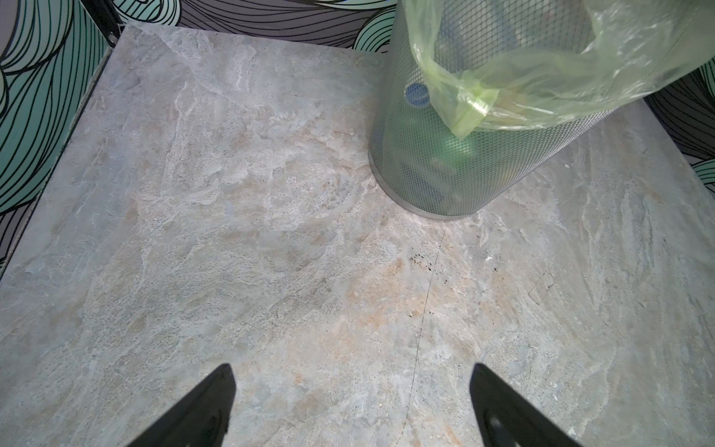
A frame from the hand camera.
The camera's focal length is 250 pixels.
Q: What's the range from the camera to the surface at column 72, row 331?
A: About 25.6 cm.
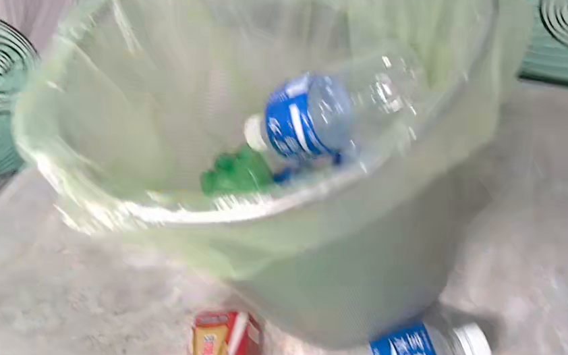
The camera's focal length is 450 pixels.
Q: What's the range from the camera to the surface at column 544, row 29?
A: About 50.5 cm.
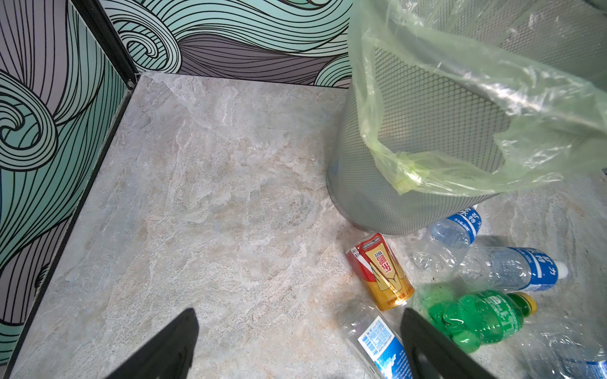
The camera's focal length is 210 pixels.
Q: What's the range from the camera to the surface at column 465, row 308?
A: About 29.5 cm.
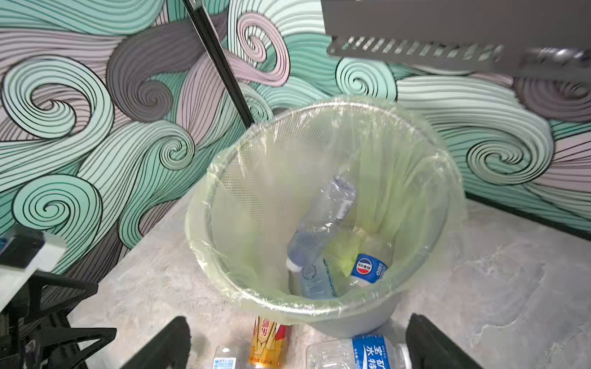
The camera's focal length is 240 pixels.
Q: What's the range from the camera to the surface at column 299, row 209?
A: About 44.5 cm.
